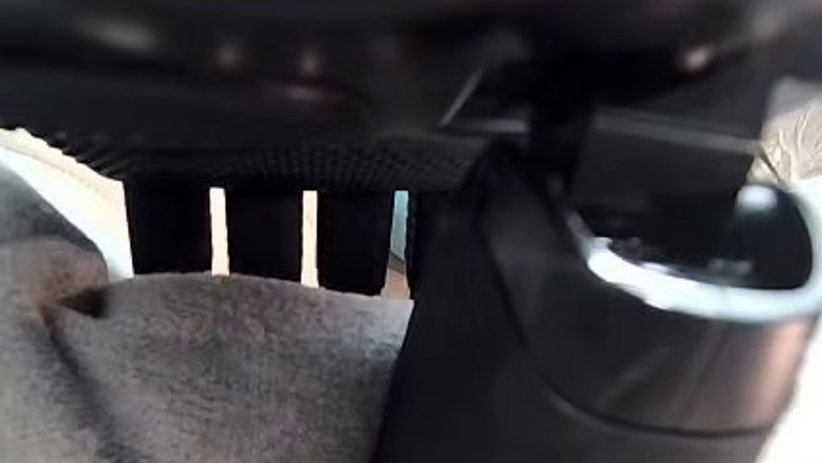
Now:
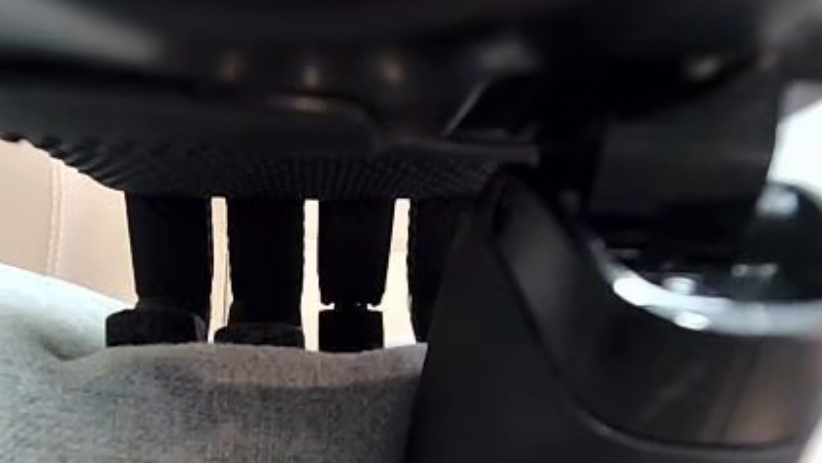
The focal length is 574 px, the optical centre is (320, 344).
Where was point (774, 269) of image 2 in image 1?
on the gripper
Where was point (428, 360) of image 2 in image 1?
on the gripper
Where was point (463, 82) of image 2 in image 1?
on the gripper
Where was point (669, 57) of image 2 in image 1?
on the gripper
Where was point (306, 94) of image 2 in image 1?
on the gripper
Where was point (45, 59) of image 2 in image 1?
on the gripper
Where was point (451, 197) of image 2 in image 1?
on the gripper
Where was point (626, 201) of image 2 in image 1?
on the gripper
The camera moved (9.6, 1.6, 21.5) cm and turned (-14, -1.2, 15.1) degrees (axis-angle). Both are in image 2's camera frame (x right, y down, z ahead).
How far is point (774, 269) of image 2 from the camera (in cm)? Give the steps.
In image 1: it moves with the camera, so can't triangulate
Estimated depth ≈ 4.8 cm
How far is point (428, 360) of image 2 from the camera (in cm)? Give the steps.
In image 1: it moves with the camera, so can't triangulate
Estimated depth ≈ 6.4 cm
